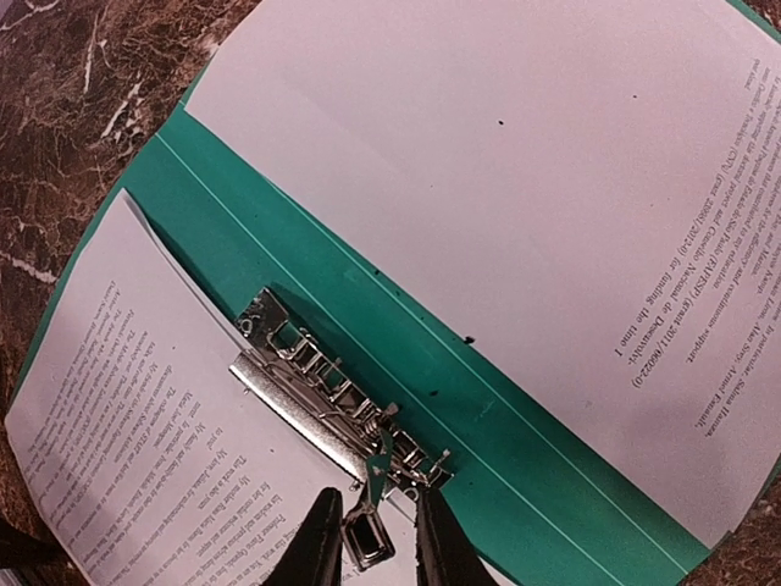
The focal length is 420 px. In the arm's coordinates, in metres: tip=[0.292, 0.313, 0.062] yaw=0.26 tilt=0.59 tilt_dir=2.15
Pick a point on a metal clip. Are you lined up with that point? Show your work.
Metal clip: pixel (330, 391)
Where the gripper would land: (406, 461)
Gap right in the image ≈ -0.027 m
Gap up in the image ≈ 0.024 m
Image right, in the arm's axes = (cos(yaw), sin(yaw)) = (cos(0.26), sin(0.26)) = (0.966, 0.257)
Image up, in the arm's axes = (-sin(yaw), cos(yaw)) = (-0.257, 0.966)
Move = gap right × image right + gap up × image up = -0.027 × (0.966, 0.257) + 0.024 × (-0.257, 0.966) = (-0.032, 0.016) m
New position = tip + move = (0.292, 0.313) + (-0.032, 0.016) = (0.260, 0.329) m
Length of the move = √((-0.032)² + 0.016²) = 0.036 m
Lined up (within 0.02 m)? 0.036 ≥ 0.02, so no
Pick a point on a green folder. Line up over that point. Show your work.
Green folder: pixel (403, 354)
Where the gripper would land: (406, 461)
Gap right in the image ≈ -0.003 m
Gap up in the image ≈ 0.037 m
Image right, in the arm's axes = (cos(yaw), sin(yaw)) = (cos(0.26), sin(0.26)) = (0.966, 0.257)
Image up, in the arm's axes = (-sin(yaw), cos(yaw)) = (-0.257, 0.966)
Move = gap right × image right + gap up × image up = -0.003 × (0.966, 0.257) + 0.037 × (-0.257, 0.966) = (-0.012, 0.035) m
New position = tip + move = (0.292, 0.313) + (-0.012, 0.035) = (0.280, 0.348) m
Length of the move = √((-0.012)² + 0.035²) = 0.037 m
Already lined up (within 0.02 m)? 0.037 ≥ 0.02, so no
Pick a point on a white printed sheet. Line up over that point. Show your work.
White printed sheet: pixel (147, 440)
Where the gripper would land: (406, 461)
Gap right in the image ≈ -0.120 m
Gap up in the image ≈ -0.006 m (measured in the arm's xy plane; from this camera angle, the point appears above the landing spot)
Image right, in the arm's axes = (cos(yaw), sin(yaw)) = (cos(0.26), sin(0.26)) = (0.966, 0.257)
Image up, in the arm's axes = (-sin(yaw), cos(yaw)) = (-0.257, 0.966)
Move = gap right × image right + gap up × image up = -0.120 × (0.966, 0.257) + (-0.006) × (-0.257, 0.966) = (-0.114, -0.037) m
New position = tip + move = (0.292, 0.313) + (-0.114, -0.037) = (0.178, 0.276) m
Length of the move = √((-0.114)² + (-0.037)²) = 0.120 m
Already lined up (within 0.02 m)? 0.120 ≥ 0.02, so no
